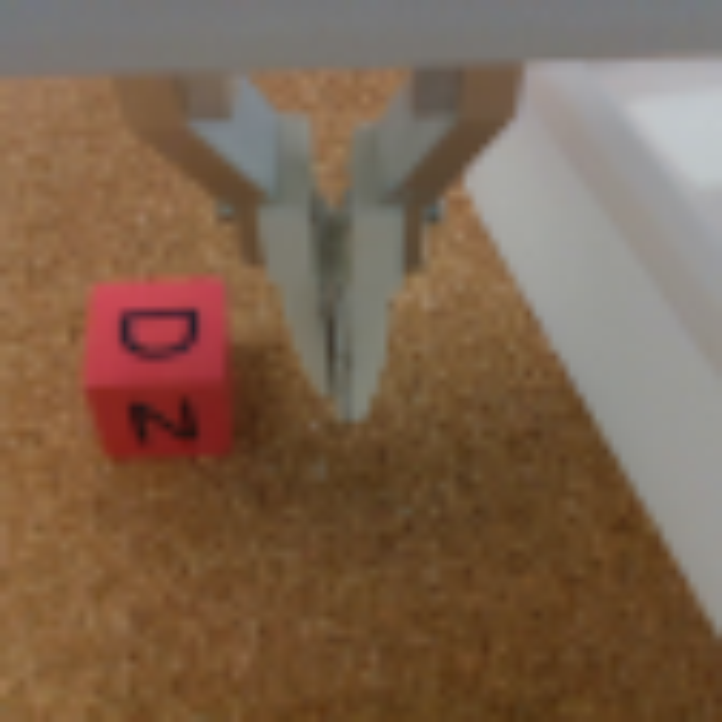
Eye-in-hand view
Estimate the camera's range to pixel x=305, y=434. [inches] It's 10.1 in away.
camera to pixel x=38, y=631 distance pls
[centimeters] I'd say 22.0 cm.
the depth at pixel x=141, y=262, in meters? Pixel x=141, y=262 sits about 0.293 m away.
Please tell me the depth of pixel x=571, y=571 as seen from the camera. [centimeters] The camera is 23.7 cm from pixel x=571, y=571.
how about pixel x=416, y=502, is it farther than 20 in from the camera no
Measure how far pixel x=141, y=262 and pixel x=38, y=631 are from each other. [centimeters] Looks like 12.2 cm.
